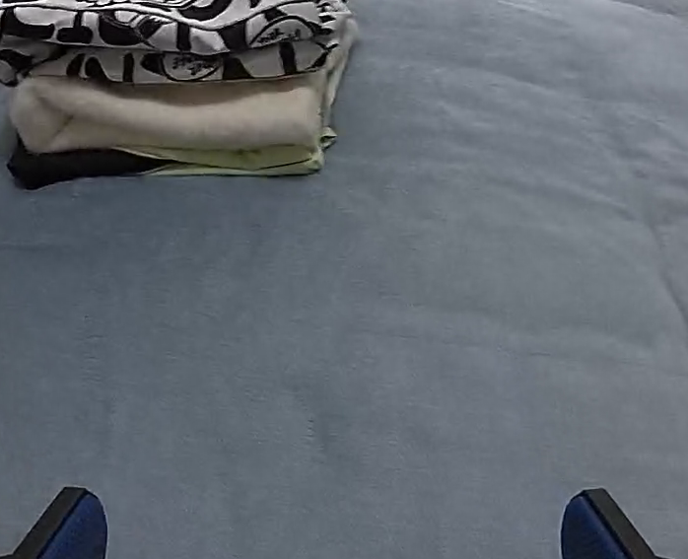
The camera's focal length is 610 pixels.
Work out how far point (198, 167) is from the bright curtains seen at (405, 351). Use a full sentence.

I can't tell, because I don't see any bright curtains.

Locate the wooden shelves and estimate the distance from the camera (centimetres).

I can't see the wooden shelves here.

What's the distance from my viewpoint to point (470, 410)? Tell me briefly.

Point (470, 410) sits about 32.8 centimetres away.

Give a pixel on a blue bed, and its distance along the optical axis in centimetres.

(380, 305), 37.7 centimetres

Give an estimate of the distance between point (67, 321) and point (594, 255). Tell me briefly.

Around 37.0 centimetres.

